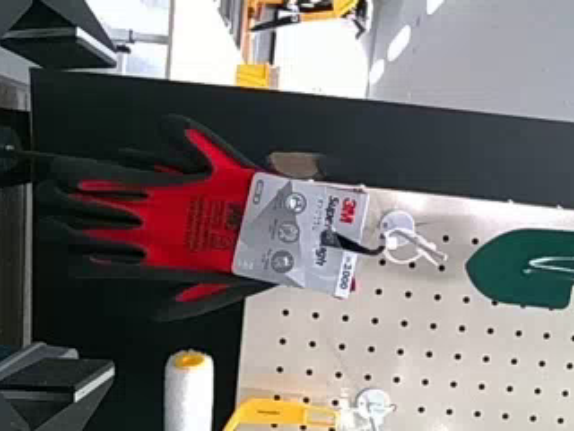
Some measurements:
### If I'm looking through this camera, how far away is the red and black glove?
Depth: 276 millimetres.

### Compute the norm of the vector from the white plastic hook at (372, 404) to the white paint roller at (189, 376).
Roughly 180 millimetres in a straight line.

